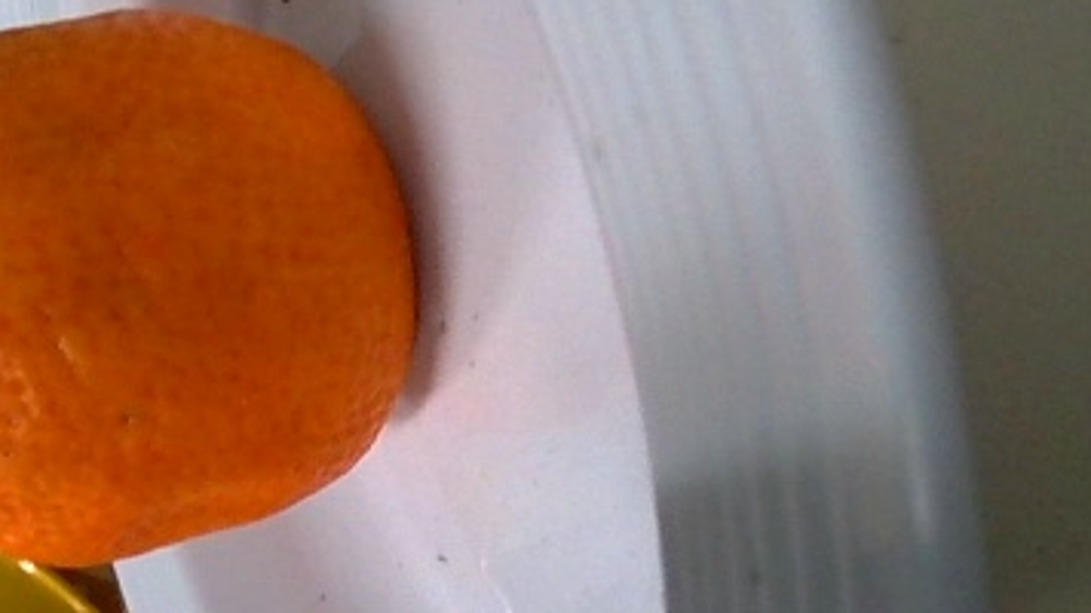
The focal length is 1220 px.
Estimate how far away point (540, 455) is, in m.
0.151
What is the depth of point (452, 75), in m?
0.139
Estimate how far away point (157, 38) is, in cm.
14.9
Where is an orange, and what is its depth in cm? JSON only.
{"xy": [117, 274], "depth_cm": 13.2}
